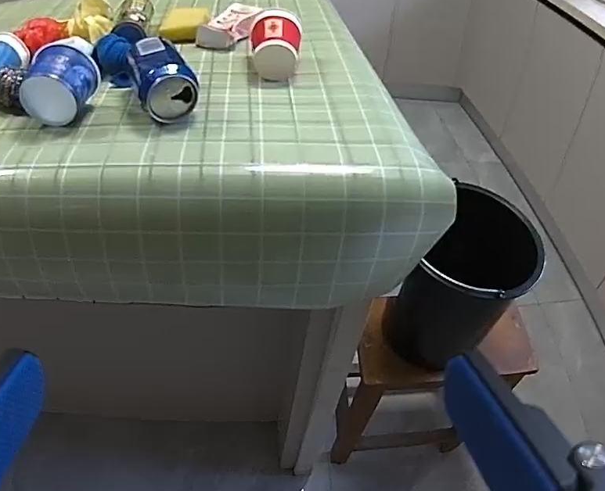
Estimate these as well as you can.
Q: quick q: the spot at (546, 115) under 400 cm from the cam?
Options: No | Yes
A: Yes
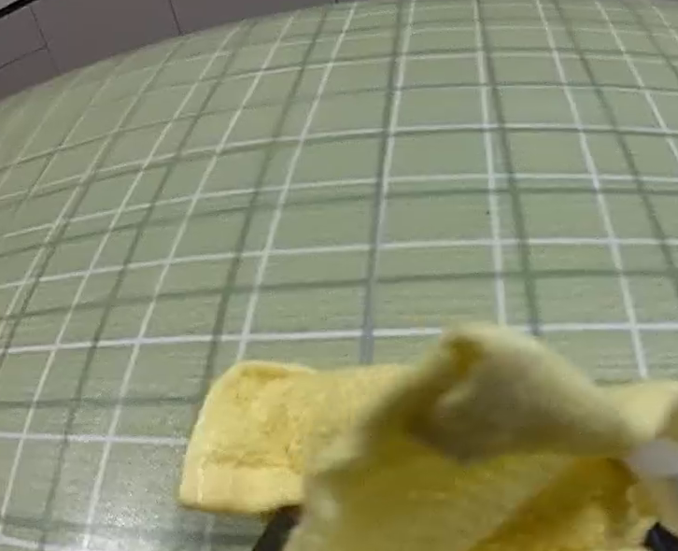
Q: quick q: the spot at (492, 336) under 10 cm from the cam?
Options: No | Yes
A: Yes
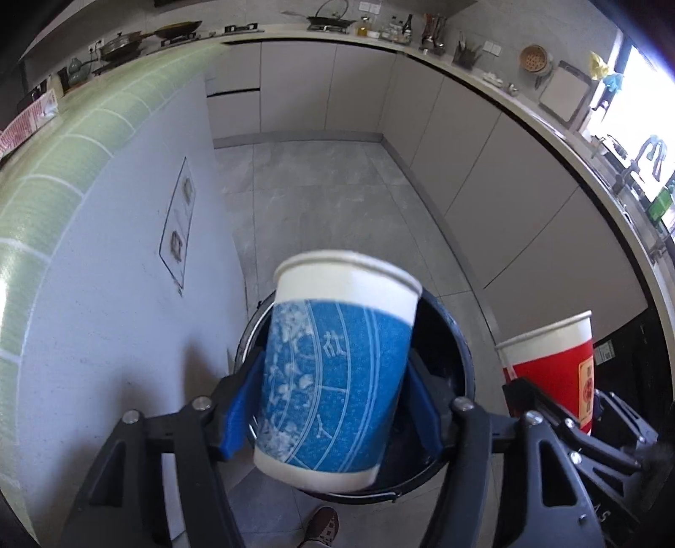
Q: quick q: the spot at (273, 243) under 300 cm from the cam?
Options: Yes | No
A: Yes
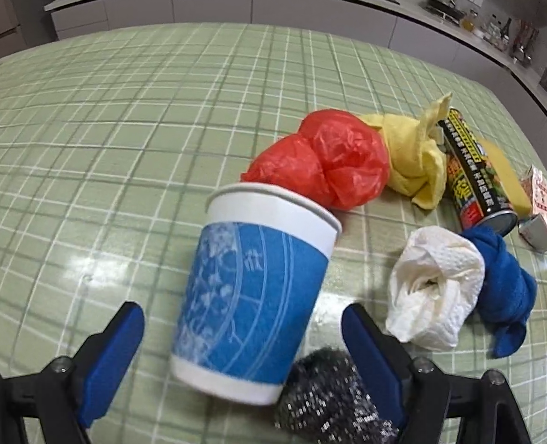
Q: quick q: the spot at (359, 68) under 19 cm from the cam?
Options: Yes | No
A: No
